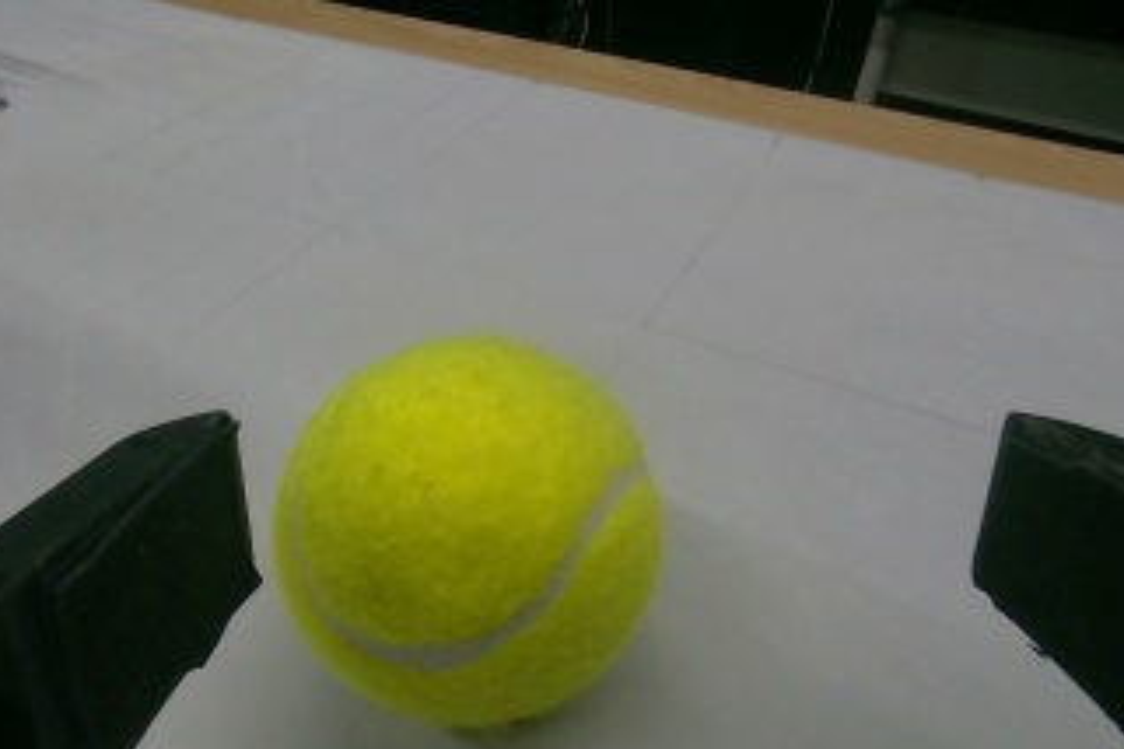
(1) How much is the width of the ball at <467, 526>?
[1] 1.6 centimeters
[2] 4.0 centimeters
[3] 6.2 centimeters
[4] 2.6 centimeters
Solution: [3]
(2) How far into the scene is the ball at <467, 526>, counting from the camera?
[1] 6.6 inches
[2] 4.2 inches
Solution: [2]
